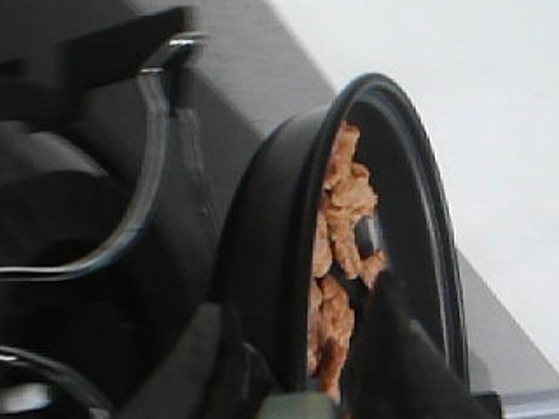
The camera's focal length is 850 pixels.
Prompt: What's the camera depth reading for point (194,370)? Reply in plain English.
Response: The camera sees point (194,370) at a depth of 10.2cm.

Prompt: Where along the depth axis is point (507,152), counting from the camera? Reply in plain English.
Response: Along the camera's viewing axis, point (507,152) is 65.4cm out.

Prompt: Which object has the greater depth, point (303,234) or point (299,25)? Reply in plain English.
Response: Of point (303,234) and point (299,25), the more remote from the camera is point (299,25).

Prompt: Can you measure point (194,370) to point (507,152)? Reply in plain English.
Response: The vector from point (194,370) to point (507,152) has a length of 58.6cm.

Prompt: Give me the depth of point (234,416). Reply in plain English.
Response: Point (234,416) lies at roughly 10.2cm from the camera.

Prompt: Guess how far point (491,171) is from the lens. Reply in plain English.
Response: From where the picture was taken, point (491,171) is about 68.2cm away.

